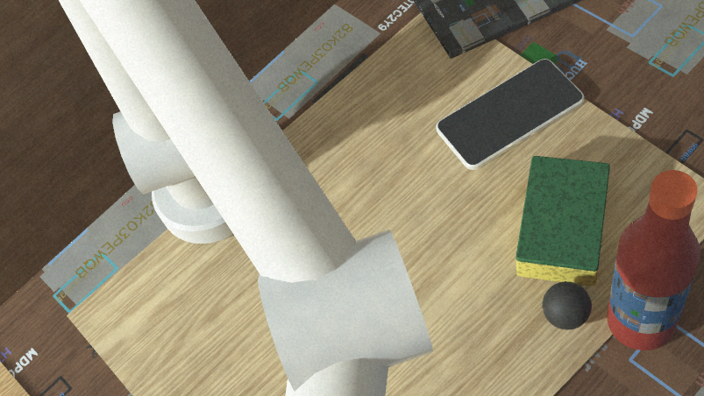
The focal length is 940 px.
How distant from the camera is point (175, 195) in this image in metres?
0.920

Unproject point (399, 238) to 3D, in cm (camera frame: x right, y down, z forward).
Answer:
(4.6, 4.0, 92.2)

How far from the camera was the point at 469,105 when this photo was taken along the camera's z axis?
976 mm

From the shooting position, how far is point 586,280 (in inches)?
33.65

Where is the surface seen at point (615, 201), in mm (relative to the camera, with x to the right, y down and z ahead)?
(253, 4, 903)

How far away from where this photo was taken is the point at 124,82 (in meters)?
0.788

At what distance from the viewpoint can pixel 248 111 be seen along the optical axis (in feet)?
1.895

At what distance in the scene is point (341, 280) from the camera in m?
0.560

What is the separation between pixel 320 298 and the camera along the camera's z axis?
55.6cm

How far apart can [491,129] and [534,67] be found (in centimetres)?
8.8

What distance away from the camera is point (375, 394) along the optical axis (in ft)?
1.861

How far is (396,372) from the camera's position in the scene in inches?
33.62

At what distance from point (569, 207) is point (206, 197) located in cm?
34.8

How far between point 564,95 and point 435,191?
16.8 cm

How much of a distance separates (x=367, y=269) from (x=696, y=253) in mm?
289

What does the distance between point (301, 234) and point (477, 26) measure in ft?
1.745

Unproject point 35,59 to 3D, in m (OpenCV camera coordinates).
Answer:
(-0.383, -0.168, 1.129)
